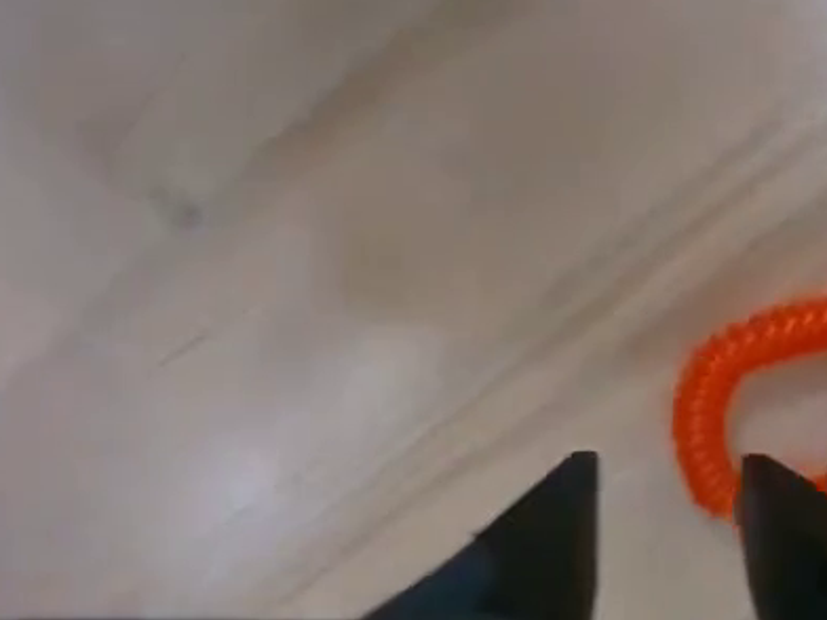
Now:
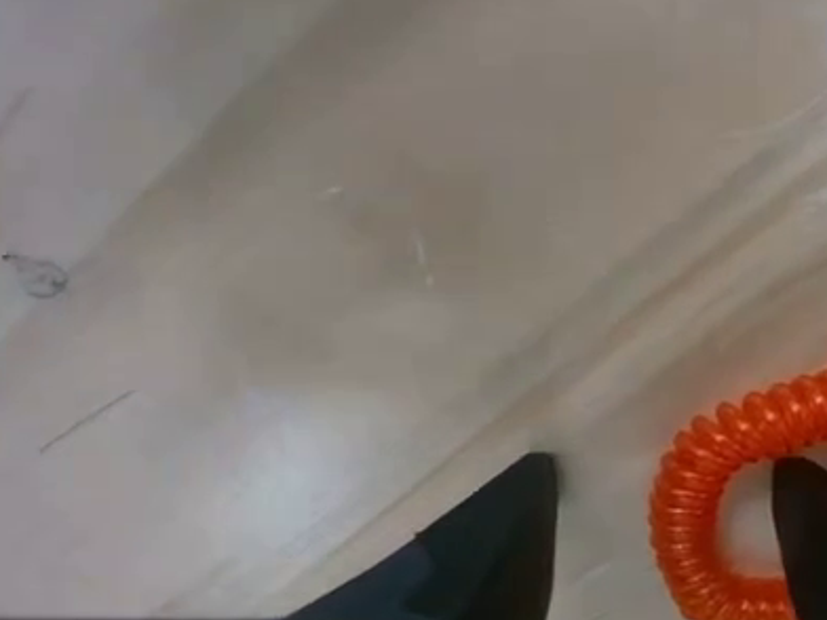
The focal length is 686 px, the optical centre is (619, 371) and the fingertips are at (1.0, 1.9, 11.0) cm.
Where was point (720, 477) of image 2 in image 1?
[729, 383]
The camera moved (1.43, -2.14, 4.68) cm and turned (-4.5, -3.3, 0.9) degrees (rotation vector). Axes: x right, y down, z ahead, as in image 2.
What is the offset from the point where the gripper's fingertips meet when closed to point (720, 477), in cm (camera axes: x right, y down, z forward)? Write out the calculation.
In image 1: (729, 383)
Lens distortion: small
Without the rotation = (729, 383) rotated by (4.5, 3.3, -0.9) degrees = (770, 327)
Parallax in y = 327 − 477 = -150 px
Pixels from centre = 327 − 371 = -44 px
Depth = (focal length × move down − pixels from centre × move ahead) ÷ parallax = (686 × (-2.14) − (-44) × 4.68) ÷ (-150) = (-1468.04 − (-205.92)) ÷ (-150) = -1262.12 ÷ (-150) = 8.4 cm
Right of the camera = (x − centre x) × depth ÷ focal length = (720 − 619) × 8.4 ÷ 686 = 1.2 cm
Down from the camera = (y − centre y) × depth ÷ focal length = (477 − 371) × 8.4 ÷ 686 = 1.3 cm
From the fingertips = (right, down, depth) − fingertips = (1.2, 1.3, 8.4) − (1.0, 1.9, 11.0) = (0.2, -0.6, -2.6) cm
If I closed now, would that point be between the fingertips? maybe
